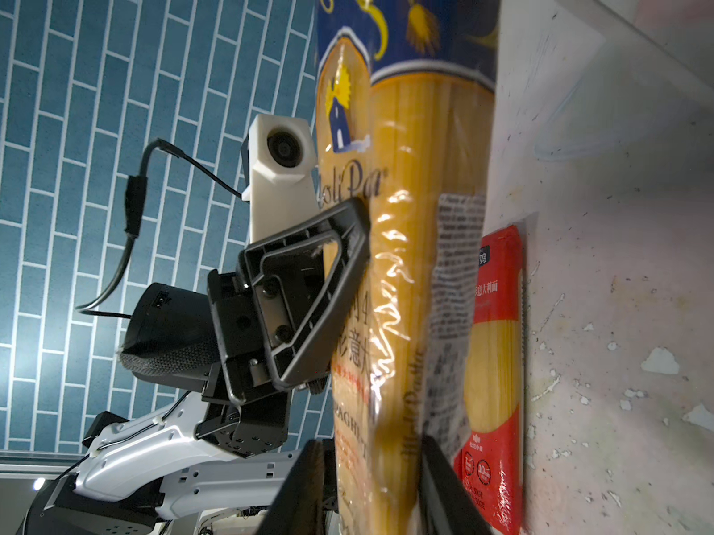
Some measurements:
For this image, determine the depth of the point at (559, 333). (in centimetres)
The depth is 28 centimetres.

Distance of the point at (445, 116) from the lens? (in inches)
The camera is 3 inches from the point at (445, 116).

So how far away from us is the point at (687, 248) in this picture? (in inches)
Depth: 8 inches.

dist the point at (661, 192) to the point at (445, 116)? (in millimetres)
Approximately 266 millimetres.

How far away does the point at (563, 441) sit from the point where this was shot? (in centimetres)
Estimated at 25 centimetres.

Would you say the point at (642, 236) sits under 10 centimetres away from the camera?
No

